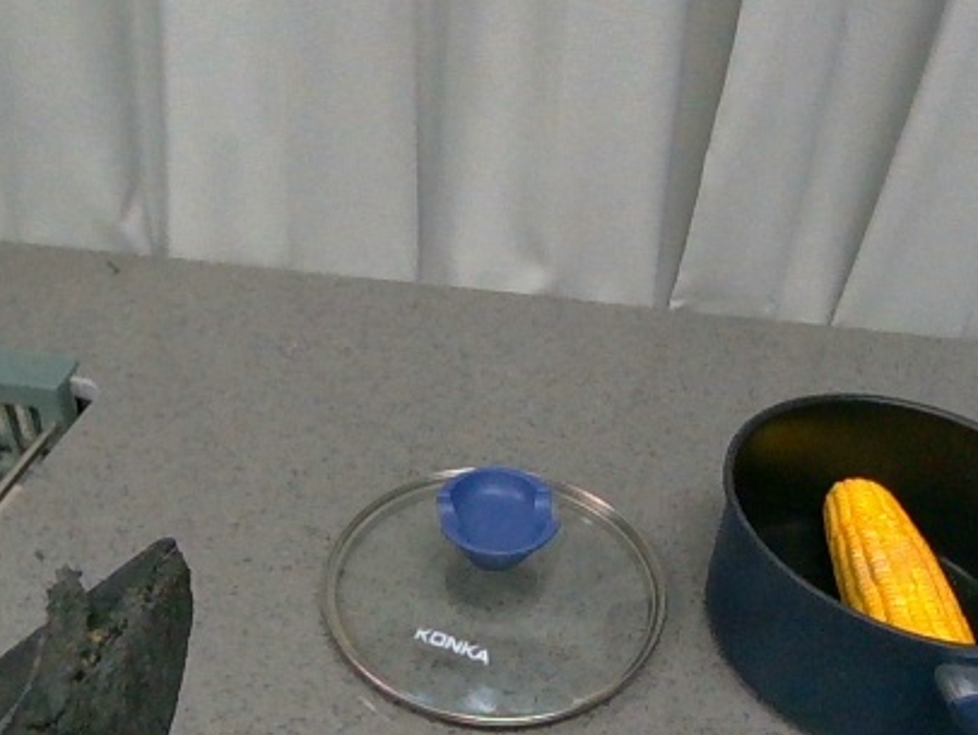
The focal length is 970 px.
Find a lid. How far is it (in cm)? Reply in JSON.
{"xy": [492, 596], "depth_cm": 47.8}
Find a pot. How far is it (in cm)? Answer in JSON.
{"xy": [885, 692], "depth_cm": 38.1}
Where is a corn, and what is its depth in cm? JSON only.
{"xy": [890, 572], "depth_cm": 42.3}
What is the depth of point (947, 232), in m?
0.679
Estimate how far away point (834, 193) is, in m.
0.690
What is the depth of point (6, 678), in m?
0.075
